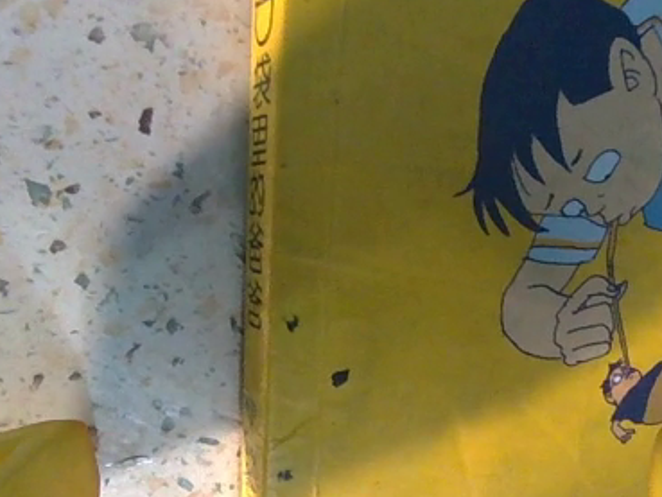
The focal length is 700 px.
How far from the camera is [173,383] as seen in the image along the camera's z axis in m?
0.102

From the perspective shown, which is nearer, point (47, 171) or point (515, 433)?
point (47, 171)

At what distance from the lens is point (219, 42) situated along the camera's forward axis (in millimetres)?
89

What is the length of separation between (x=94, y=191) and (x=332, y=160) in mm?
31

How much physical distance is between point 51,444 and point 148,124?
40mm

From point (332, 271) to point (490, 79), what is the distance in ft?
0.109

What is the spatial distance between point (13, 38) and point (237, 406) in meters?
0.059

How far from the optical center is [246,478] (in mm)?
105

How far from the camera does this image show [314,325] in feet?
0.307

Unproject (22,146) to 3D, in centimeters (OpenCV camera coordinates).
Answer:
(-3.7, -1.2, 8.5)

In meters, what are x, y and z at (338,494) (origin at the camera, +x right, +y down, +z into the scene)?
(0.001, 0.035, 0.103)

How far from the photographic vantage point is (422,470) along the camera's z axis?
0.107 metres

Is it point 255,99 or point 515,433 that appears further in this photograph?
point 515,433

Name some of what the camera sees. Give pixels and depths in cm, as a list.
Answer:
- cartoon boy (648, 135): 10.3 cm

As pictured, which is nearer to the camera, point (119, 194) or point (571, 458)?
point (119, 194)

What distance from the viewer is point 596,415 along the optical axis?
0.382ft

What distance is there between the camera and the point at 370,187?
0.296 feet

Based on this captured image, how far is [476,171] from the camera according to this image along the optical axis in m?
0.095
